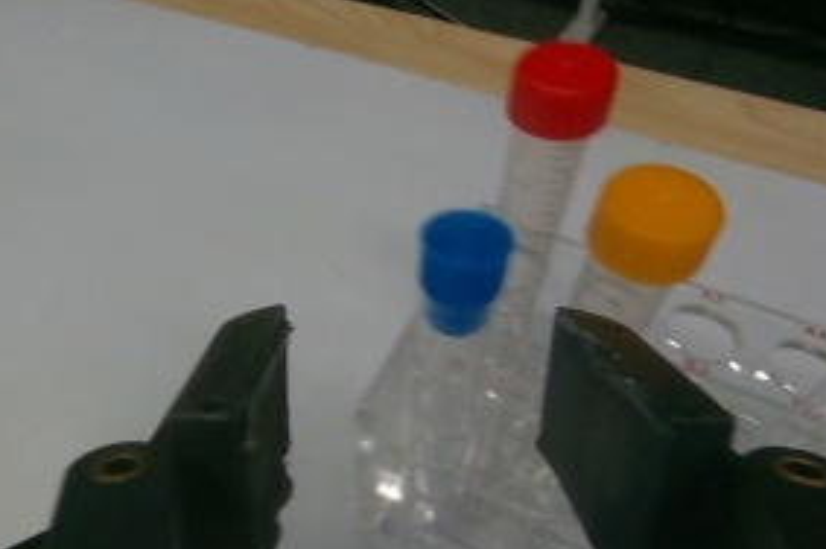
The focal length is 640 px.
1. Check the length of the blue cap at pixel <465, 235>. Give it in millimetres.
23 mm
